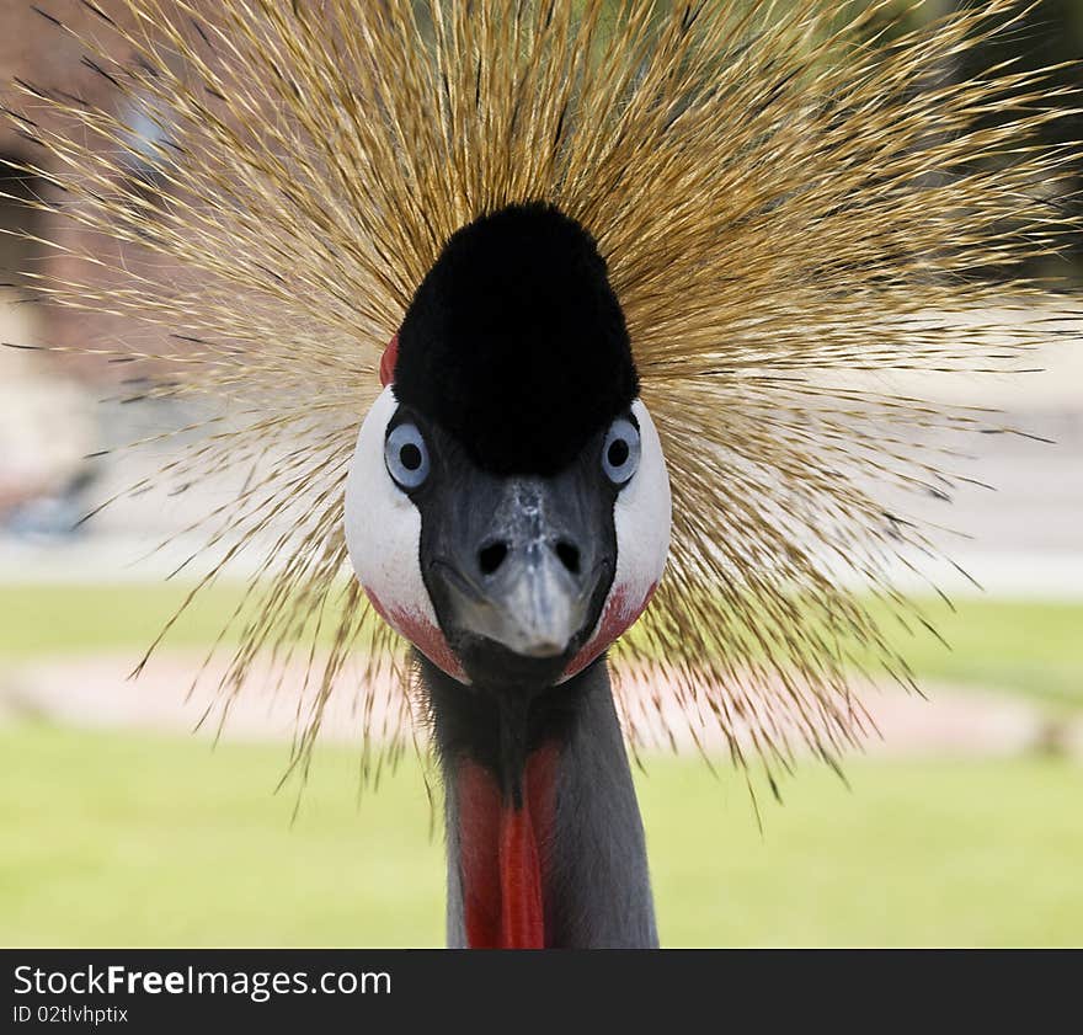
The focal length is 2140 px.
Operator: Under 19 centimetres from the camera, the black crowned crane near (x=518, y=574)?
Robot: no
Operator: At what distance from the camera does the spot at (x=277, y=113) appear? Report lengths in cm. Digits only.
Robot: 52.3
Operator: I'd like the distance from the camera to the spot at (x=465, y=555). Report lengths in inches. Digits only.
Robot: 17.9
